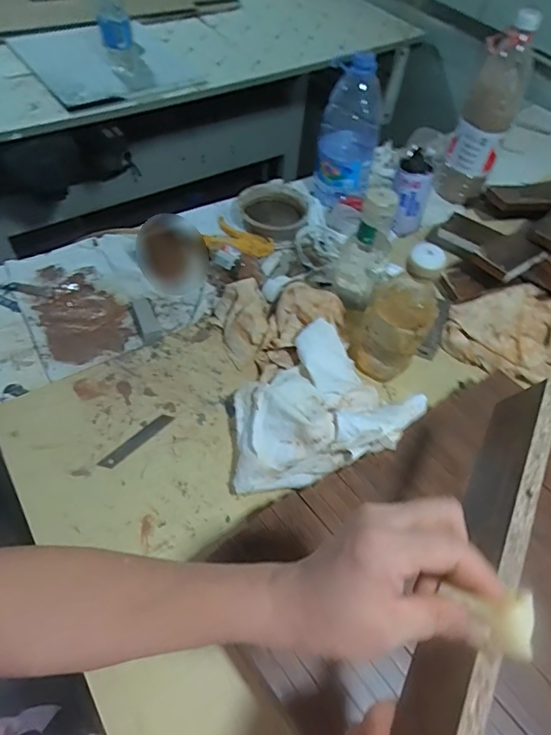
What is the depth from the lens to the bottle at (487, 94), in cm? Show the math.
Opposite edges: (528, 8), (454, 203)
Actual size across the line of sight ≈ 36.6 cm
Size in pixels = √((528 − 454)² + (203 − 8)²) = 209 px
Focal length ≈ 480 px
Distance from the camera = focal length × actual size ÷ size in pixels = 480 × 36.6 ÷ 209 = 84.1 cm
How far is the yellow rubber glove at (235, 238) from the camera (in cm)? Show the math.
Opposite edges: (203, 236), (274, 248)
Actual size across the line of sight ≈ 12.5 cm
Size in pixels = √((274 − 203)² + (248 − 236)²) = 72 px
Distance from the camera = focal length × actual size ÷ size in pixels = 480 × 12.5 ÷ 72 = 83.3 cm
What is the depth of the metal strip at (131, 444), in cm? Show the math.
Opposite edges: (102, 467), (170, 416)
Actual size across the line of sight ≈ 10.4 cm
Size in pixels = √((170 − 102)² + (467 − 416)²) = 85 px
Distance from the camera = focal length × actual size ÷ size in pixels = 480 × 10.4 ÷ 85 = 58.7 cm
